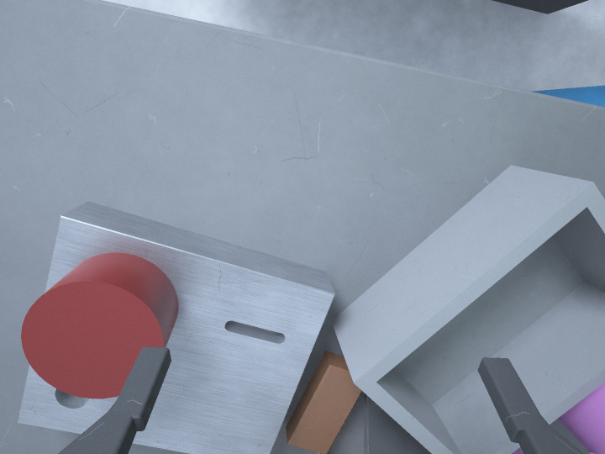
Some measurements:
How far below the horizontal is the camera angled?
72 deg
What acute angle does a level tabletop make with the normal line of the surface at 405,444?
25 deg
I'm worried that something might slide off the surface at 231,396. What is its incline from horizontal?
0 deg
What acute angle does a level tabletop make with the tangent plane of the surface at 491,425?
90 deg
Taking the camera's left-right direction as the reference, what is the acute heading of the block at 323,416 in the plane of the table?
65 deg
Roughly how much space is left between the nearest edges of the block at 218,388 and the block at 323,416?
1.3cm
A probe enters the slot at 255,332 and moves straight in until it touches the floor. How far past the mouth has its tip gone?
0.8cm
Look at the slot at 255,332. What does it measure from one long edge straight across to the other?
0.6cm
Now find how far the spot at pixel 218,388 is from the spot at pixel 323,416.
7.1cm
